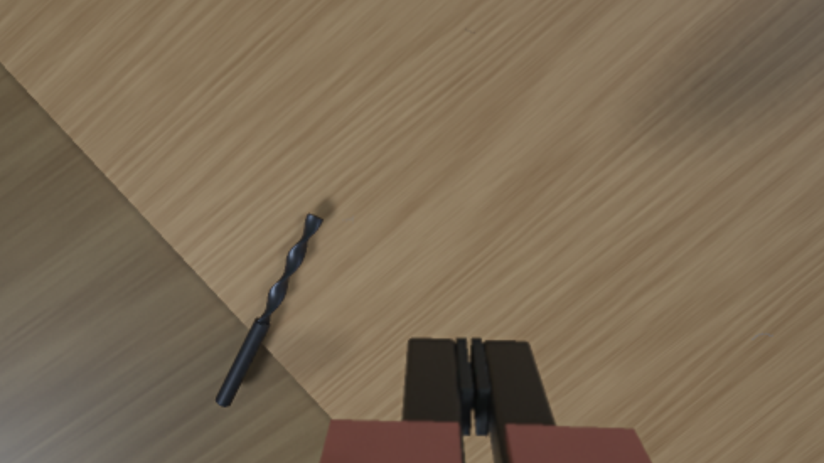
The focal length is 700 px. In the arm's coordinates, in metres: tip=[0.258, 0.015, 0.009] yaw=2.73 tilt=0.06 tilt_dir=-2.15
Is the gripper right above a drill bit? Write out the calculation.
Drill bit: pixel (263, 320)
Where the gripper would land: (458, 296)
Gap right in the picture ≈ -0.053 m
Gap up in the picture ≈ -0.007 m
Picture right, in the arm's axes = (cos(yaw), sin(yaw)) = (cos(2.73), sin(2.73)) = (-0.916, 0.400)
Picture up, in the arm's axes = (-sin(yaw), cos(yaw)) = (-0.400, -0.916)
Move = gap right × picture right + gap up × picture up = -0.053 × (-0.916, 0.400) + (-0.007) × (-0.400, -0.916) = (0.051, -0.015) m
Target = tip + move = (0.258, 0.015) + (0.051, -0.015) = (0.309, 0.000) m
Distance to move = √(0.051² + (-0.015)²) = 0.053 m
Lined up (within 0.02 m)? 0.053 ≥ 0.02, so no
